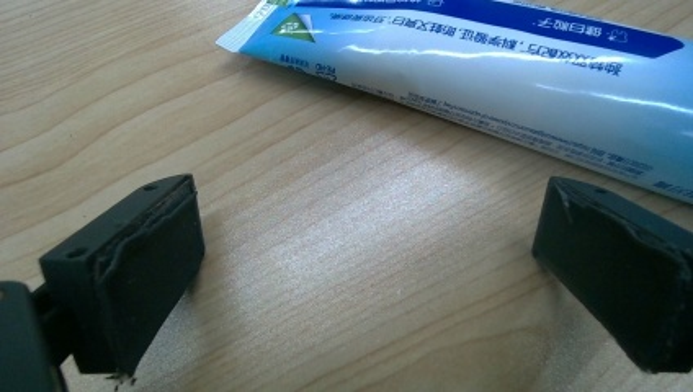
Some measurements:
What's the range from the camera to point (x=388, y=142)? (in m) 0.113 meters.
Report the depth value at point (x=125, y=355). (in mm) 61 millimeters.
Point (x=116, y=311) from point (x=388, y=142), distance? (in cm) 8.4 centimeters.
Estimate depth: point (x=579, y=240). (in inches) 2.9 inches.
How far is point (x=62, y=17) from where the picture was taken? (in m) 0.132 meters.
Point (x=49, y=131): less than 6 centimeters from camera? No.
